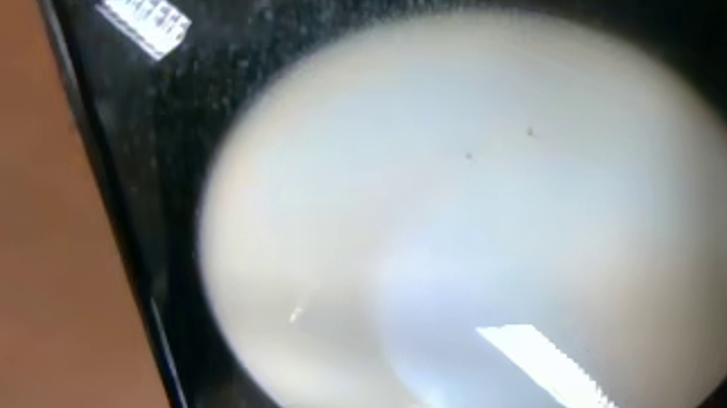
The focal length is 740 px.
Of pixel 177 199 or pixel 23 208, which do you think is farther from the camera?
pixel 23 208

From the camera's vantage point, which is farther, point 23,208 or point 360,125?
point 23,208

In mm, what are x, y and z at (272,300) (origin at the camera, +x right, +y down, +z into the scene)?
(-9, 11, 82)

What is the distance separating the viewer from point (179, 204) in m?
0.080

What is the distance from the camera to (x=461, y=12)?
0.068 m

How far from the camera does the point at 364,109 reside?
7.3 centimetres

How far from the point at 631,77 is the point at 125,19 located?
0.158ft

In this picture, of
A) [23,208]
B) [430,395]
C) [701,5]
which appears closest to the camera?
[701,5]

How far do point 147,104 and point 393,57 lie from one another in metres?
0.025

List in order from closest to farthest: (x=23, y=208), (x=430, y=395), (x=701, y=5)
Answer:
(x=701, y=5) → (x=430, y=395) → (x=23, y=208)

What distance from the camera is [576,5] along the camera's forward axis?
0.215 ft

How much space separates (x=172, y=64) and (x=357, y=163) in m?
0.020

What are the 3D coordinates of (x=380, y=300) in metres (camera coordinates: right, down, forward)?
(0.002, 0.011, 0.080)

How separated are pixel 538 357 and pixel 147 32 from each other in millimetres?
52

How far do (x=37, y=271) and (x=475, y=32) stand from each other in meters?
0.244

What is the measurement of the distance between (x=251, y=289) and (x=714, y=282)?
0.050 meters

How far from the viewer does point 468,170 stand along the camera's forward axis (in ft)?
0.243

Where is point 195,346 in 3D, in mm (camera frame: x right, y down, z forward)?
(-18, 16, 85)

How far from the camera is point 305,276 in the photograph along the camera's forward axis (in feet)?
0.264

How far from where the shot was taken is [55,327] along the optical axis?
281 mm

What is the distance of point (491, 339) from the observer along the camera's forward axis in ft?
0.261

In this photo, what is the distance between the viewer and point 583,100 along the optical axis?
0.069 m

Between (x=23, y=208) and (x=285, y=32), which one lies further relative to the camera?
(x=23, y=208)
